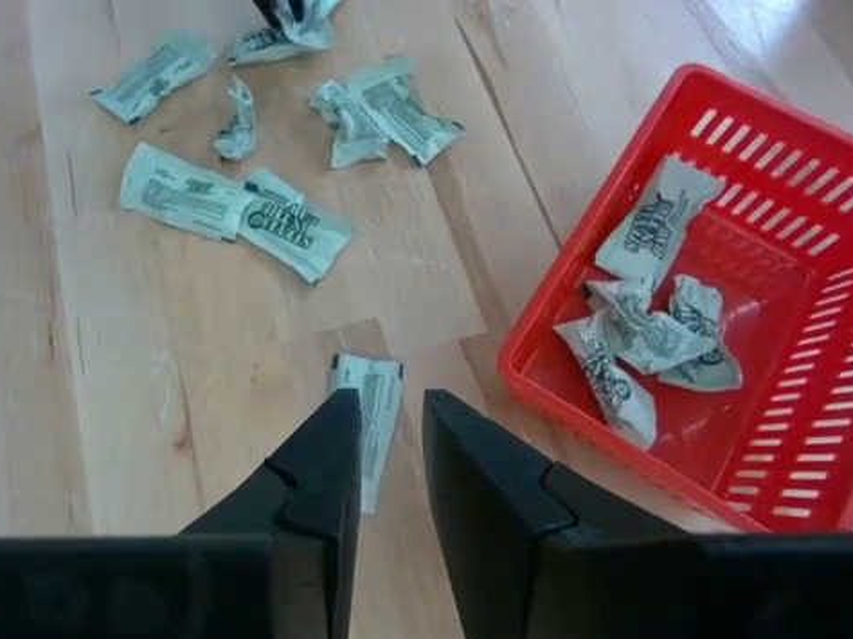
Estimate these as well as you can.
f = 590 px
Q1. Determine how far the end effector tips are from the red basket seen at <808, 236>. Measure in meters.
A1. 0.236 meters

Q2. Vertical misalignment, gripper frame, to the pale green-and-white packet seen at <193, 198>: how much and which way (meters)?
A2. 0.014 meters up

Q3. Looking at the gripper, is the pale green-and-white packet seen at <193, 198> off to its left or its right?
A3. Left

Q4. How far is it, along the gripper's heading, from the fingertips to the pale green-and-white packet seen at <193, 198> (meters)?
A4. 0.179 meters

